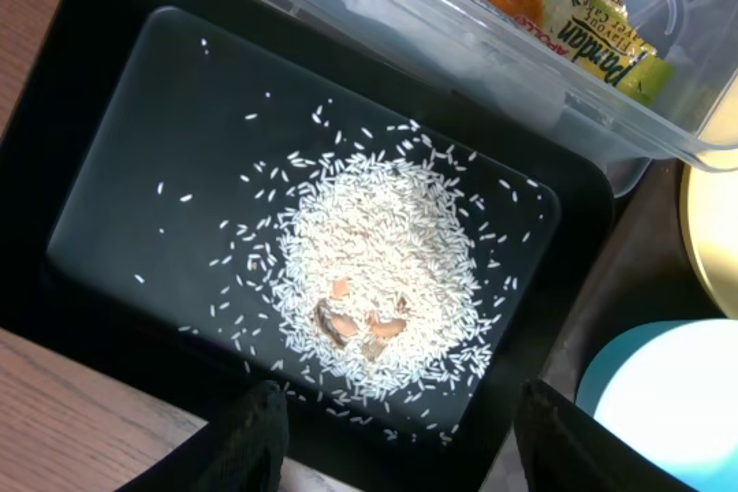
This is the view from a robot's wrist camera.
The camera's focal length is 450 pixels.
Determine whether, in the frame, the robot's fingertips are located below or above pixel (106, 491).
above
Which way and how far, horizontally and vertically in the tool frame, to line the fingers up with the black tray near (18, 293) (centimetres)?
left: 19.5 cm, then down: 4.9 cm
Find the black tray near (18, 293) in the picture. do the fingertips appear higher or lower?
lower
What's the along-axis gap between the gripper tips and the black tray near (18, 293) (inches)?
4.8 in
